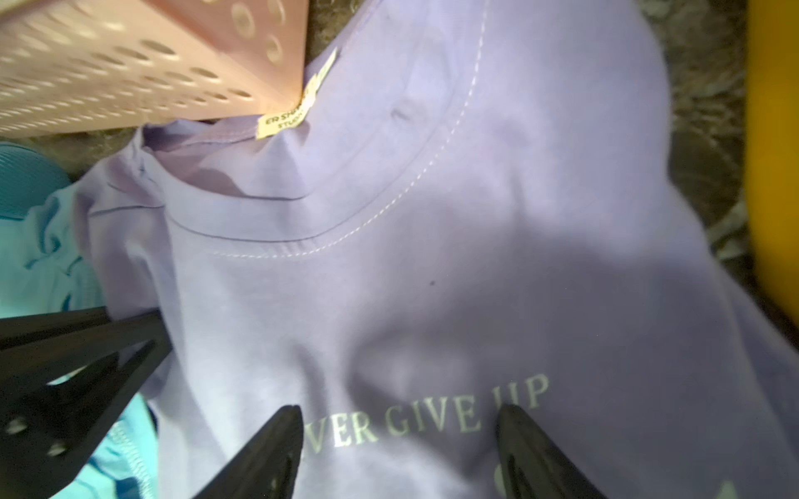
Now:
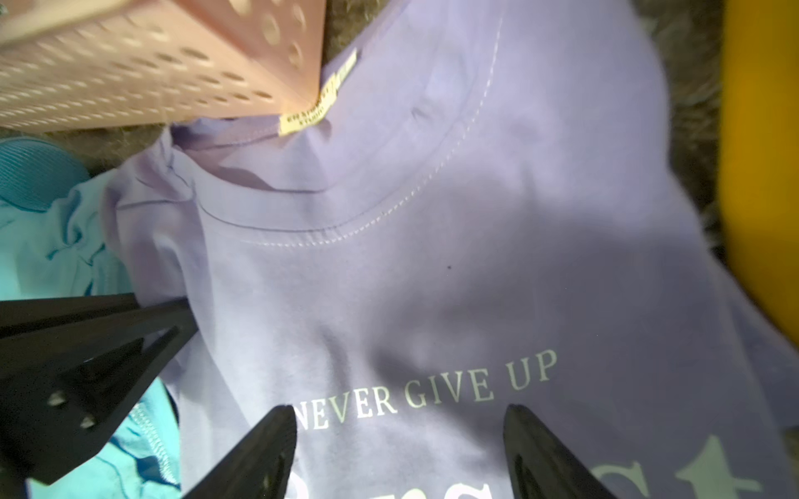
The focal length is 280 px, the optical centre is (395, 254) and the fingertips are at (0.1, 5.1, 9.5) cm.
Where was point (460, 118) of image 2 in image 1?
[444, 120]
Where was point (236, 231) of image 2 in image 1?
[204, 241]
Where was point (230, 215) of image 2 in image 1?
[198, 224]
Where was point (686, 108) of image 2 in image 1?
[704, 99]
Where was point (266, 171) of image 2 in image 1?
[240, 176]
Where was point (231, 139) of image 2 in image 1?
[208, 142]
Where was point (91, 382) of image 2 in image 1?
[63, 405]
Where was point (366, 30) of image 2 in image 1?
[349, 24]
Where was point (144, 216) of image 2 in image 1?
[116, 223]
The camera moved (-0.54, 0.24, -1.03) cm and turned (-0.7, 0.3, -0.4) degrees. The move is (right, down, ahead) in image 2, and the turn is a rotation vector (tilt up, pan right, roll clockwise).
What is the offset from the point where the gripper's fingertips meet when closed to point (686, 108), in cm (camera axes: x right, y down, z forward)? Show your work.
Same point in image 1: (704, 99)
Lens distortion: small
Without the rotation = (704, 99) rotated by (0.7, -0.3, 0.4) degrees = (704, 98)
Shift in x = 704 − 686 = 18 px
Pixels from centre = 704 − 395 = 309 px
Depth = (focal length × move right − pixels from centre × move ahead) / shift = (280 × (-0.54) − 309 × (-1.03)) / 18 = (-151.2 − (-318.27)) / 18 = 167.07 / 18 = 9.3 cm
Right of the camera ≈ 9.7 cm
Down from the camera ≈ -4.6 cm
Offset = (right, down, depth) − fingertips = (9.7, -4.6, 9.3) − (0.1, 5.1, 9.5) = (9.6, -9.7, -0.2) cm
Is that point where the fingertips would close? no
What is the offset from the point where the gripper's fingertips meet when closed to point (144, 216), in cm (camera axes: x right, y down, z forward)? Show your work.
Same point in image 1: (116, 223)
Lens distortion: small
Without the rotation = (116, 223) rotated by (0.7, -0.3, 0.4) degrees = (113, 217)
Shift in x = 113 − 144 = -31 px
Pixels from centre = 113 − 395 = -282 px
Depth = (focal length × move right − pixels from centre × move ahead) / shift = (280 × (-0.54) − (-282) × (-1.03)) / (-31) = (-151.2 − 290.46) / (-31) = -441.66 / (-31) = 14.2 cm
Right of the camera = (x − centre x) × depth / focal length = (144 − 395) × 14.2 / 280 = -12.7 cm
Down from the camera = (y − centre y) × depth / focal length = (216 − 254) × 14.2 / 280 = -1.9 cm
Offset = (right, down, depth) − fingertips = (-12.7, -1.9, 14.2) − (0.1, 5.1, 9.5) = (-12.8, -7.0, 4.7) cm
Is that point where the fingertips would close? no
